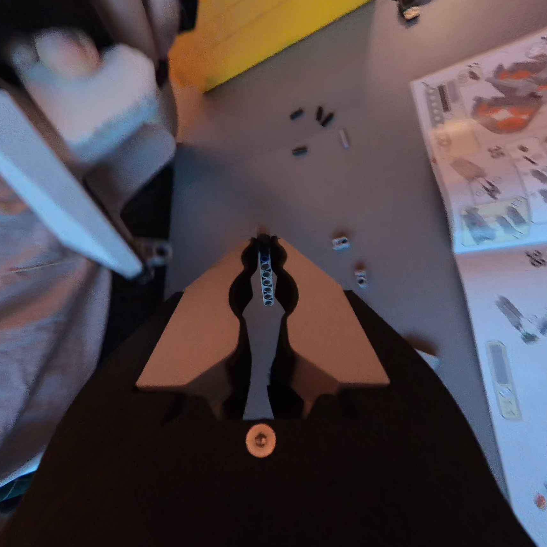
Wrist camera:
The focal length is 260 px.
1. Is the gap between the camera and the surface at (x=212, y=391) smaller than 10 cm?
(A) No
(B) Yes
B
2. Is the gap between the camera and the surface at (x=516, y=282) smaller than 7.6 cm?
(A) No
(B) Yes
A
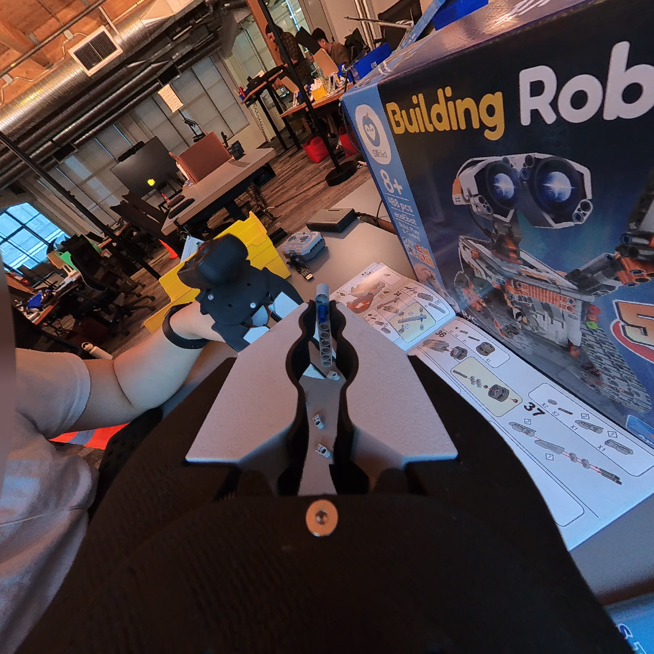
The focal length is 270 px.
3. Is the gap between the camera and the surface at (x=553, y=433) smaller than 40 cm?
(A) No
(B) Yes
B
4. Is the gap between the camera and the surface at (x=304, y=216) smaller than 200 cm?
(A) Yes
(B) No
B
